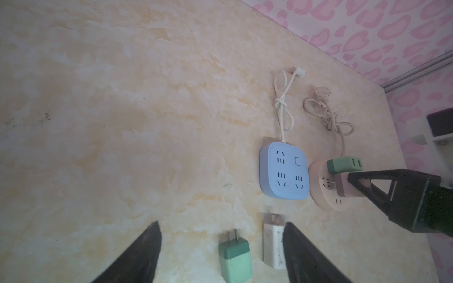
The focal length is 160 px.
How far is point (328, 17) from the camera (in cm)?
49.0
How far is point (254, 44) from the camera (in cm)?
41.4
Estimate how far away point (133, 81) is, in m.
0.264
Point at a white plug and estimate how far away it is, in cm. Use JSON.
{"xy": [272, 230], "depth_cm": 25.7}
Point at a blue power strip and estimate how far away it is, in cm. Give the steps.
Location: (283, 167)
Edges: (284, 143), (284, 198)
Size in the image = 198 - 143 = 55 px
Real size ~ 9.8 cm
Depth = focal length * real size / size in the image = 160 * 9.8 / 55 = 28.5 cm
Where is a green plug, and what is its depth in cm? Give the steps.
Location: (235, 249)
Edges: (220, 258), (250, 254)
Size in the image = sqrt((250 - 220)**2 + (258 - 254)**2) = 30 px
Real size ~ 4.5 cm
Depth = focal length * real size / size in the image = 160 * 4.5 / 30 = 24.0 cm
